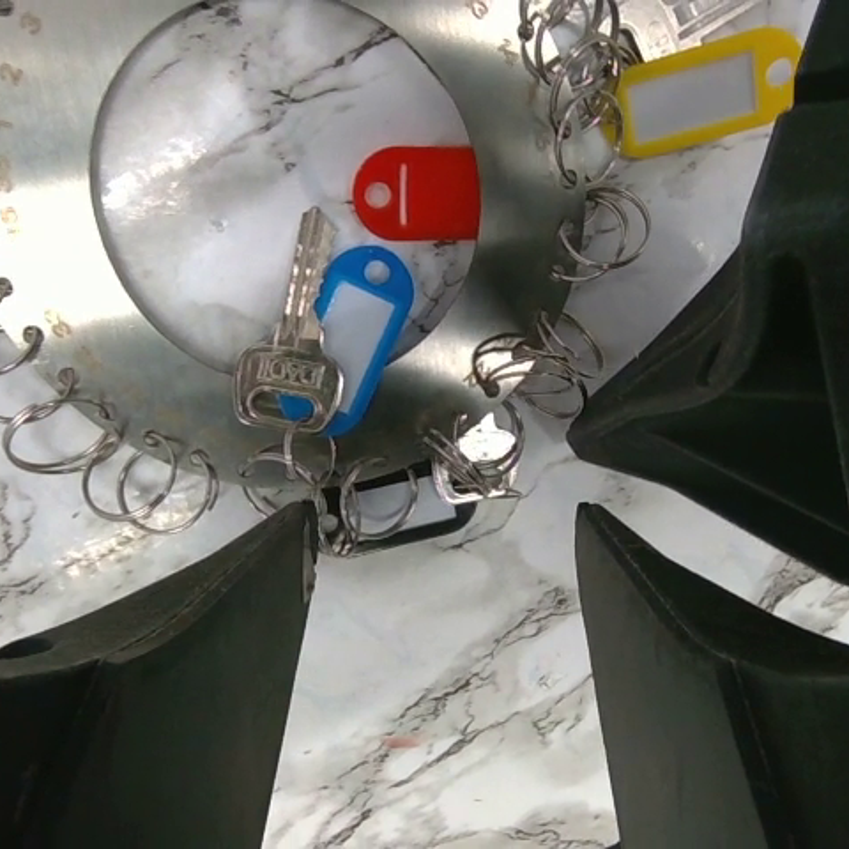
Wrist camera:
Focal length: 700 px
1. Estimate the distance from the camera to the blue tag at (x=365, y=301). Use a full sentence.
In camera coordinates, the blue tag at (x=365, y=301) has a depth of 17.1 centimeters.
2. Would a 5 centimeters slot accommodate the red tag at (x=416, y=193) widthwise? Reply YES or NO.
YES
3. I'd like the real length of the red tag at (x=416, y=193), please. Use a full sentence.
Judging from the image, the red tag at (x=416, y=193) is about 3.0 centimeters long.
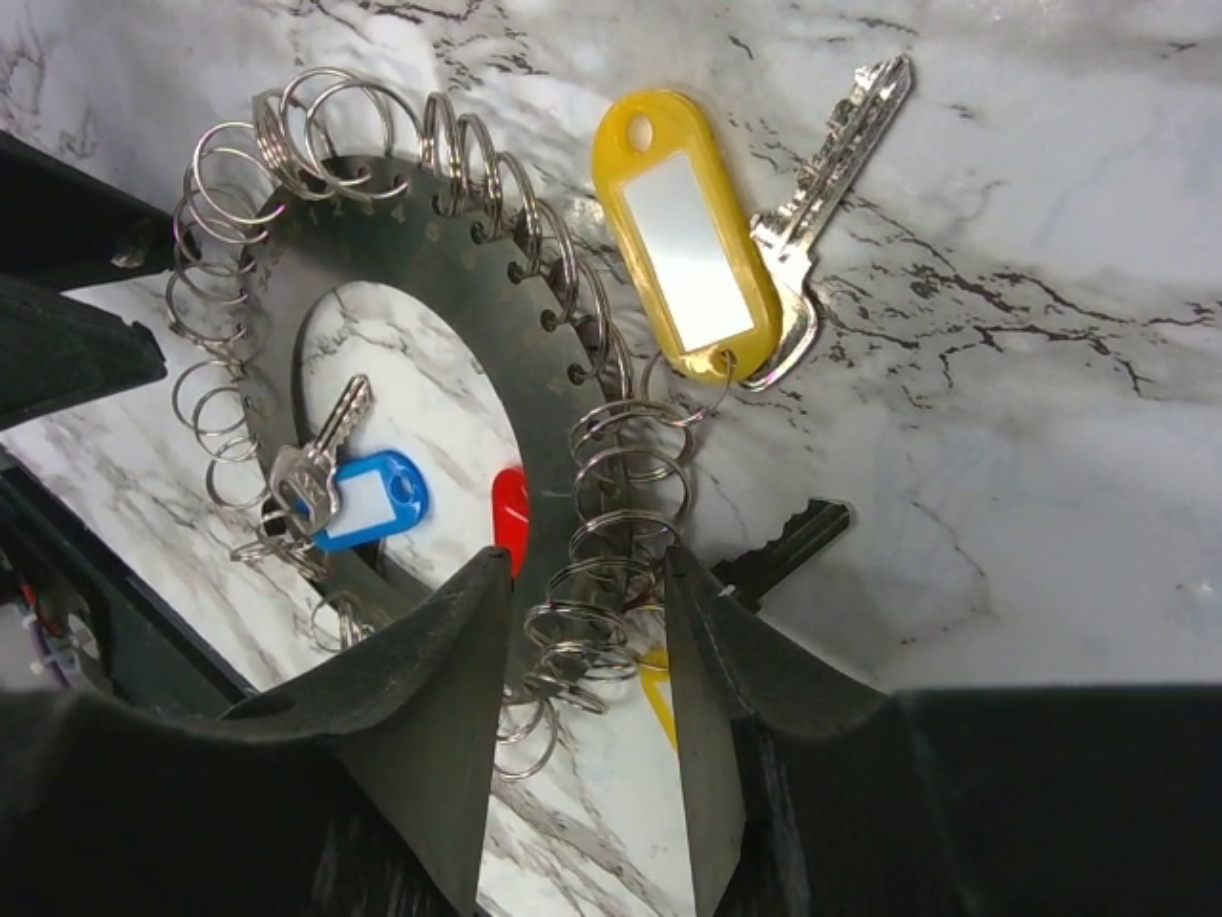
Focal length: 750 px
4. Estimate the distance from the camera to the red tag at (x=510, y=505). Use a full sentence.
In camera coordinates, the red tag at (x=510, y=505) has a depth of 17.3 centimeters.
5. Would a 1 centimeter slot accommodate the yellow tag at (x=701, y=277) widthwise? Reply YES or NO.
NO
6. I'd like the real length of the yellow tag at (x=701, y=277), please. Use a full sentence.
Judging from the image, the yellow tag at (x=701, y=277) is about 4.9 centimeters long.
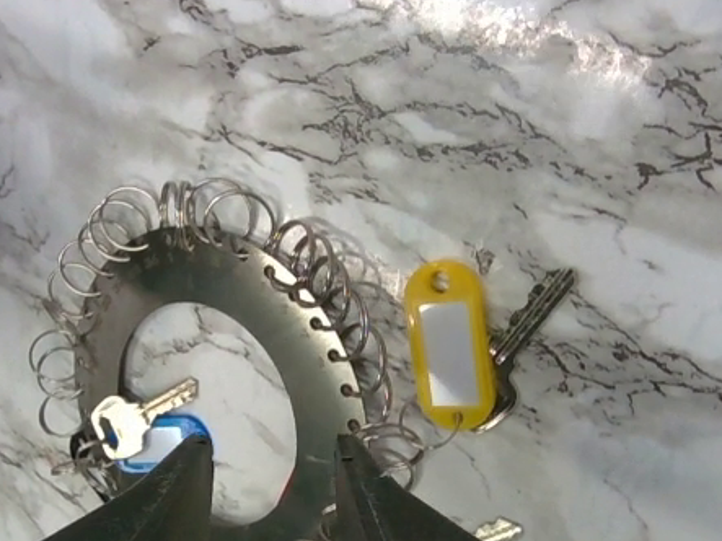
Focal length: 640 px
7. Estimate the distance from the camera to the yellow tag. Use a full sentence.
In camera coordinates, the yellow tag has a depth of 18.1 centimeters.
